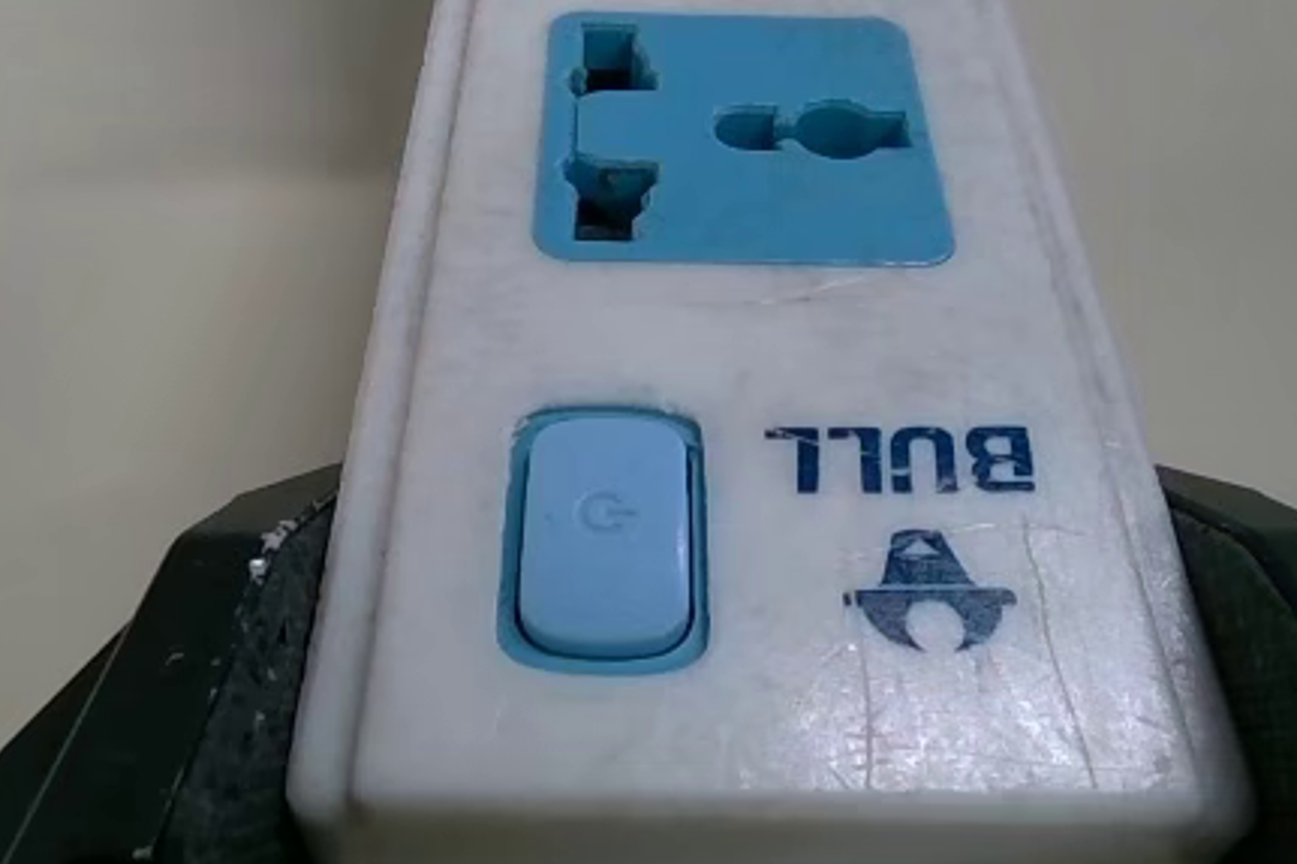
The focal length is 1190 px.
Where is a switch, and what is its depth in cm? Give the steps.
Position in the image: (606, 486)
Opposite edges: (522, 537), (690, 537)
Size in the image = 690 - 522 = 168 px
Physical size: about 1.1 cm
Depth = focal length * physical size / size in the image = 1190 * 1.1 / 168 = 7.8 cm
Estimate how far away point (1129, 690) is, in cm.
6.9
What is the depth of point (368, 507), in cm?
7.8
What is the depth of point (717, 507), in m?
0.077
